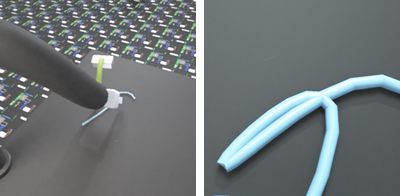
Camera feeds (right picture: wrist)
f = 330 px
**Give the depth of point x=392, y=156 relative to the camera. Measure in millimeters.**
171 mm.

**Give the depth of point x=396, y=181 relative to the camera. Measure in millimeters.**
167 mm.

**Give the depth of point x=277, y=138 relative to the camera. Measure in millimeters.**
163 mm.

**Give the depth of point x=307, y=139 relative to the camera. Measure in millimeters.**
166 mm.

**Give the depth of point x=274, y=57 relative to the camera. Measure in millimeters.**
177 mm.

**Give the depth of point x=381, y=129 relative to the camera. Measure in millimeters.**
174 mm.

